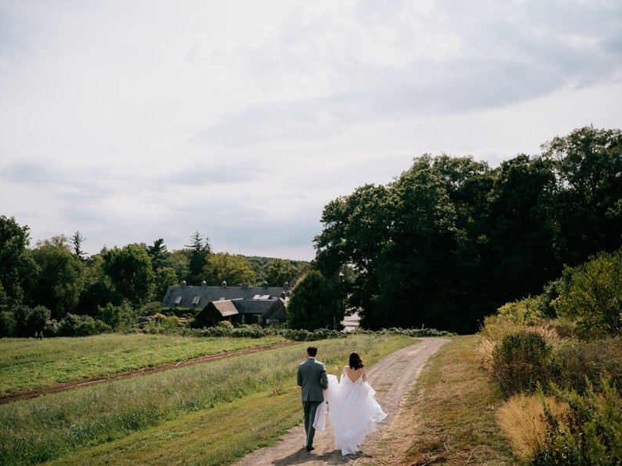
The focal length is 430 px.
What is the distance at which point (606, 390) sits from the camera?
6.06 meters

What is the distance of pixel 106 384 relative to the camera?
2411 centimetres

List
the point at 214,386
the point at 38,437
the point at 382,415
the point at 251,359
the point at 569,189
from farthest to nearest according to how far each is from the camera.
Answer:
the point at 569,189
the point at 251,359
the point at 214,386
the point at 38,437
the point at 382,415

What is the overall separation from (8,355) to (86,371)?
1338 centimetres

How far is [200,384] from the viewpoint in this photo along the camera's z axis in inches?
789

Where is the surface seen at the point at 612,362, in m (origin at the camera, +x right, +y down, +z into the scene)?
(6.48, 2.79, 9.32)

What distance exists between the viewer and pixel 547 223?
146 feet

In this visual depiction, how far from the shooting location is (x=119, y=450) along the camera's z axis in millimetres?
12093

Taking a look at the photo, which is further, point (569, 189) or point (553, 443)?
point (569, 189)

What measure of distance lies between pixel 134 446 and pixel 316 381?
6.50 meters

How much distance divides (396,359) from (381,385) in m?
7.47

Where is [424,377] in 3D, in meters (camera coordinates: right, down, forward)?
(4.51, 5.75, 17.02)

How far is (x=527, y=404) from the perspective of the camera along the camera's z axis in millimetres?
8920

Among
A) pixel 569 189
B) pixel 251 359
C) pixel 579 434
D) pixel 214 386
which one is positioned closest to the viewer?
pixel 579 434

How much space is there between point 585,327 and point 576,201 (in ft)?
109

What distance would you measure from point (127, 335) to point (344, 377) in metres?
53.7

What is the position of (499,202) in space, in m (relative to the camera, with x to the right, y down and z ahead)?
(20.57, -3.34, 47.02)

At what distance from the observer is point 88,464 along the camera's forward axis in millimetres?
11078

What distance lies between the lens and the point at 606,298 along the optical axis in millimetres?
14722

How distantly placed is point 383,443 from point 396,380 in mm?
8023

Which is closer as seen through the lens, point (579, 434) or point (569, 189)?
point (579, 434)

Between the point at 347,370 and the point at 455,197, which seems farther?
the point at 455,197

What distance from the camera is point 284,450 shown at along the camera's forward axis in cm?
930
